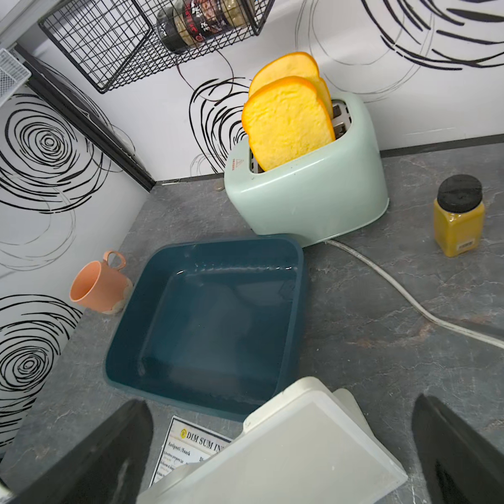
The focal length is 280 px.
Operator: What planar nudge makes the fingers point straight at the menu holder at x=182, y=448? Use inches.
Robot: 6.0 to the left / 13.8 down
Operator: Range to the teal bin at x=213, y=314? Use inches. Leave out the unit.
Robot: 20.3
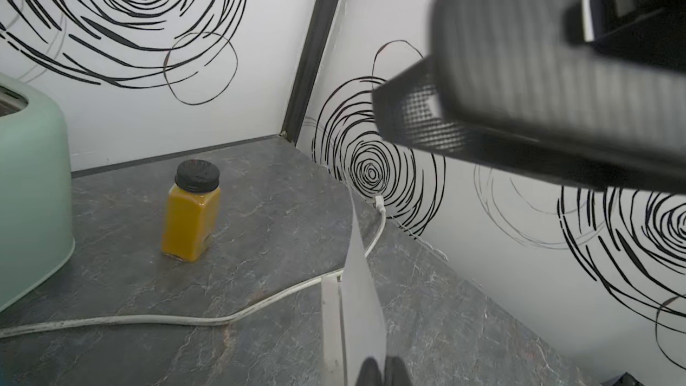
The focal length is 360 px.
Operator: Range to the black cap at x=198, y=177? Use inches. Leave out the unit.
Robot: 15.2
